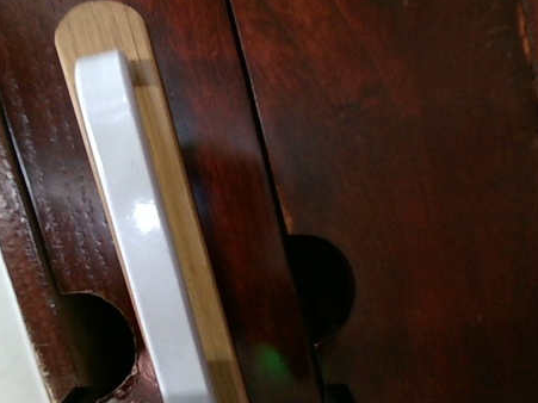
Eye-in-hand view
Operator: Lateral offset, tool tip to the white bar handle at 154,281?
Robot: Left 1.2 centimeters.
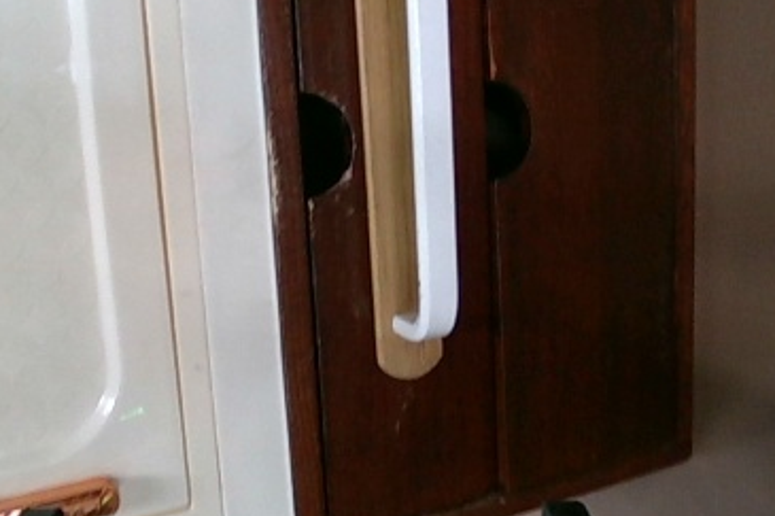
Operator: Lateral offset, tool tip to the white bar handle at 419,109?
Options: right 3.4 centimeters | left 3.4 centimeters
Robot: right 3.4 centimeters
